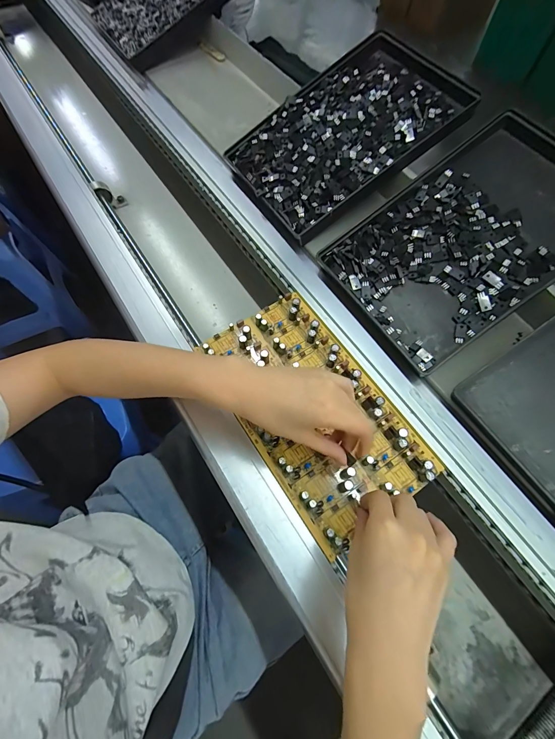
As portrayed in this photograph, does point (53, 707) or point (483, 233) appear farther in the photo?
point (483, 233)

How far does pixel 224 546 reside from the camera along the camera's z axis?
49.2 cm

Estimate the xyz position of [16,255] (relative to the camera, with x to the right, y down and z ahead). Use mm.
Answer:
(-719, -313, 899)

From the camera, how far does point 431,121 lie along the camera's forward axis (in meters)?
0.428

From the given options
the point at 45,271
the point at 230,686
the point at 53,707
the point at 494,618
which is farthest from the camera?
the point at 45,271

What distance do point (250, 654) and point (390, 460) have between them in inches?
12.51

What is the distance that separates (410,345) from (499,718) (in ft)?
1.310

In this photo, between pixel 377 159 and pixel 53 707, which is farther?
pixel 377 159

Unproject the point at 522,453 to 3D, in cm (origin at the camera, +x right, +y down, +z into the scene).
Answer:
(24.6, 8.4, 32.7)

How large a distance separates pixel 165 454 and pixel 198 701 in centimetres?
32.5

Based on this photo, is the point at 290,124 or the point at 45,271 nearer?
the point at 290,124

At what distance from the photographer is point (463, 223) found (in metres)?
0.382

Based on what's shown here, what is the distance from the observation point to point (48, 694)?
0.193 meters

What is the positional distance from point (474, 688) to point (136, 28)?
1.102 meters

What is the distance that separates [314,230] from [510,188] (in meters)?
0.235

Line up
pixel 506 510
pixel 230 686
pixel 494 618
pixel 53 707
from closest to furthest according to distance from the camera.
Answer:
pixel 53 707 → pixel 506 510 → pixel 494 618 → pixel 230 686

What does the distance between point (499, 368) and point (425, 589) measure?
9.61 inches

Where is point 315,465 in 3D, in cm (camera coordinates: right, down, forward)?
(3.9, 9.9, 33.5)

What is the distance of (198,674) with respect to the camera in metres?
0.401

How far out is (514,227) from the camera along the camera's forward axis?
1.224ft

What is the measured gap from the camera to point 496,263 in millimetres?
367

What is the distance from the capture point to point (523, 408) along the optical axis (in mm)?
336

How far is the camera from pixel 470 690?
34.8 centimetres
